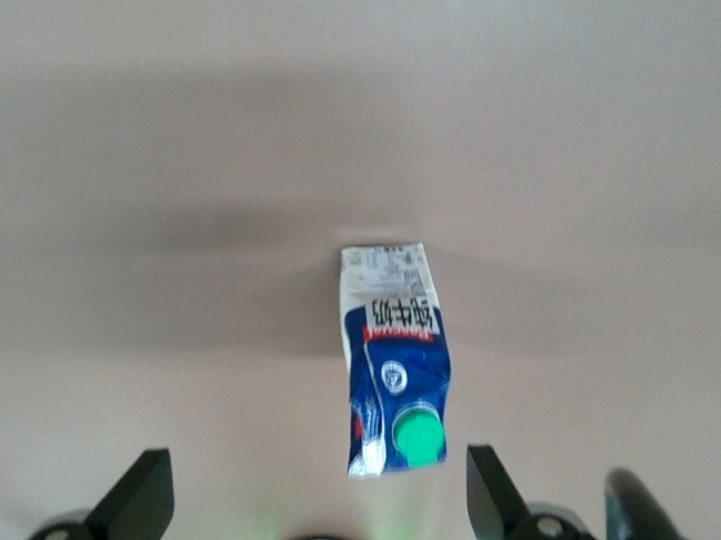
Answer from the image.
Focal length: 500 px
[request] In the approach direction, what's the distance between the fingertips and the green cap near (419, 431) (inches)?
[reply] 4.9
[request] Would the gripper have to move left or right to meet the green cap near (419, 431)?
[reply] right
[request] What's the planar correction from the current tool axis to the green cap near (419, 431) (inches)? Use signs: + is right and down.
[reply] [2.0, 1.9]
